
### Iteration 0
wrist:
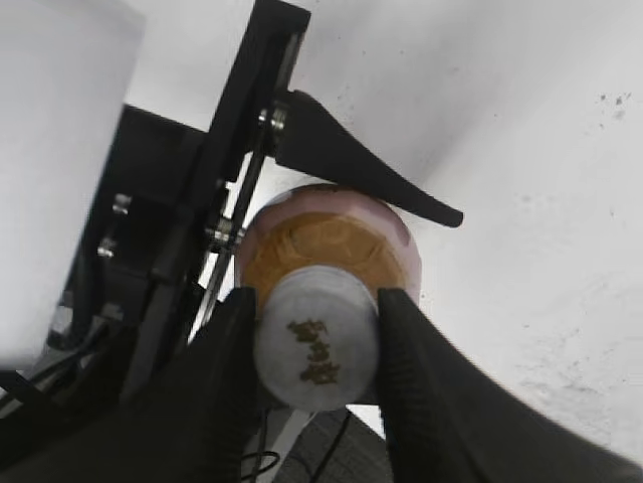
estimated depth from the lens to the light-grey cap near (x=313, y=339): 104 mm
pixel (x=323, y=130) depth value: 151 mm

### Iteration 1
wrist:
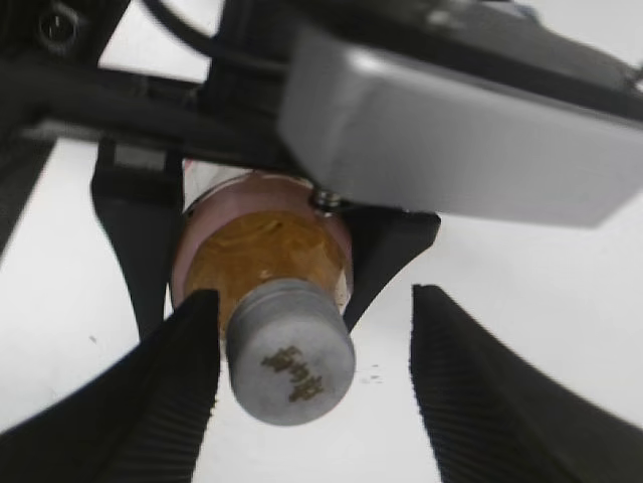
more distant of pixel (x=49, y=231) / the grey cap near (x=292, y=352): pixel (x=49, y=231)
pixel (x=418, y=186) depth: 76 mm

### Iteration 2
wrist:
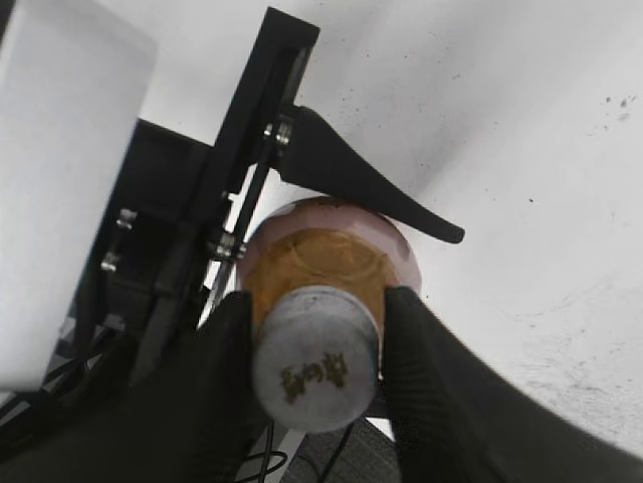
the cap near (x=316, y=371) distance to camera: 105 mm
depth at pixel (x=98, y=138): 79 mm
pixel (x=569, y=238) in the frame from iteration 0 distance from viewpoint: 313 mm
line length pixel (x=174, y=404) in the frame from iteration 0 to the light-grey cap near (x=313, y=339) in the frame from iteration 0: 37 mm
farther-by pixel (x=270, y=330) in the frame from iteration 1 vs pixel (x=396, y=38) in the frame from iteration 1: 37 mm
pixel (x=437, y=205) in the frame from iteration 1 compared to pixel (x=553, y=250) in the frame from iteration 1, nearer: pixel (x=437, y=205) in the frame from iteration 1
